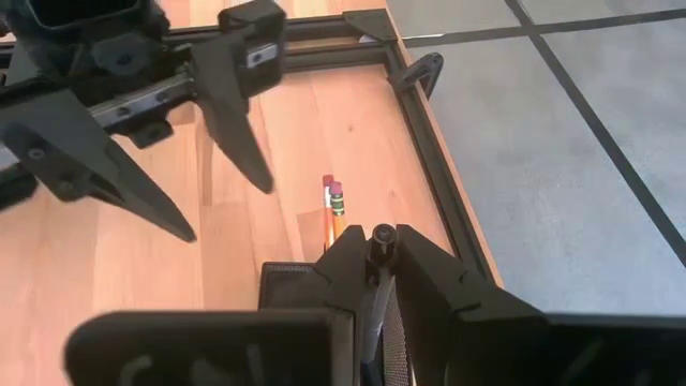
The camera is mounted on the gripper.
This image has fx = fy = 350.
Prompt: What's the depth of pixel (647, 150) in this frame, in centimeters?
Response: Maybe 161.7 centimeters.

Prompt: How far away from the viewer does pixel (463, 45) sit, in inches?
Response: It's roughly 74.1 inches from the lens.

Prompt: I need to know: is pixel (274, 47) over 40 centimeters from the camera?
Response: No.

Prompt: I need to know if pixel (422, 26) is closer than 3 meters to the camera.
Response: Yes.

